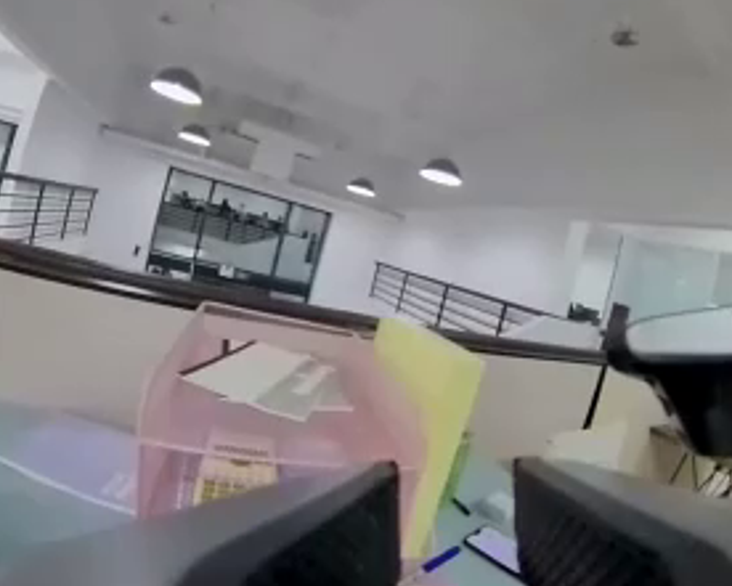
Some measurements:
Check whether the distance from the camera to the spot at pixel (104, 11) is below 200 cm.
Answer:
No
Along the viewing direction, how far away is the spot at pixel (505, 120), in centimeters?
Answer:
478.6 cm
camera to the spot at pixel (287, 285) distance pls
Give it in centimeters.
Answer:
689.7 cm
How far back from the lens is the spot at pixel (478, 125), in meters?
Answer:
5.109 m
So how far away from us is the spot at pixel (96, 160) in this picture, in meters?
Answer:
5.918 m
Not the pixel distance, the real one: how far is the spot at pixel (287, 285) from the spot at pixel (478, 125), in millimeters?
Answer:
4043 mm
